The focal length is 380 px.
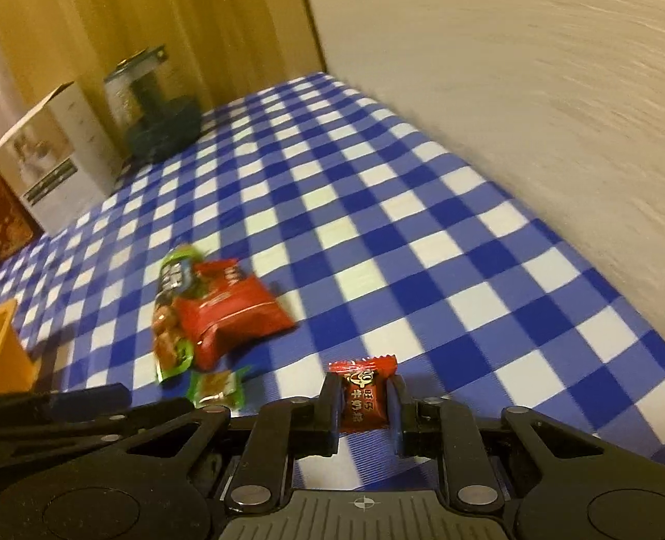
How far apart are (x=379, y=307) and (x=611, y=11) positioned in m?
0.208

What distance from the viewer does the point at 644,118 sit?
4.90 inches

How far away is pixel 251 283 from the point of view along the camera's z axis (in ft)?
0.796

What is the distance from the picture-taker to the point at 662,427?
4.85 inches

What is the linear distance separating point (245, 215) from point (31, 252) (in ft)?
1.432

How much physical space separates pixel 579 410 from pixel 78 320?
0.405m

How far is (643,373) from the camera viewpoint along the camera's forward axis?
14.6cm

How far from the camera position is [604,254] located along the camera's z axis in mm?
191

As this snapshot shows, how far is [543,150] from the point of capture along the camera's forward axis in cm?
21.1

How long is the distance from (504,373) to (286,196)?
244mm

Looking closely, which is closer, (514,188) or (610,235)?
(610,235)

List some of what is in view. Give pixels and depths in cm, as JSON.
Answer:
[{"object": "checked cloth", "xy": [417, 223], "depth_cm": 27.2}, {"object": "red candy", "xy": [363, 396], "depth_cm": 13.2}]

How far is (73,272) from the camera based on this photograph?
1.271 ft

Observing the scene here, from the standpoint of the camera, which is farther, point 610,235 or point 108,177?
point 108,177

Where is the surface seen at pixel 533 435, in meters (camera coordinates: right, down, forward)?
(0.043, 0.035, 0.069)

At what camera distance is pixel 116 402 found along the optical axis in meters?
0.181

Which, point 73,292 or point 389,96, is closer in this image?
point 73,292

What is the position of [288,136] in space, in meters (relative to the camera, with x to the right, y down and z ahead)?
(-0.054, -0.159, 0.442)
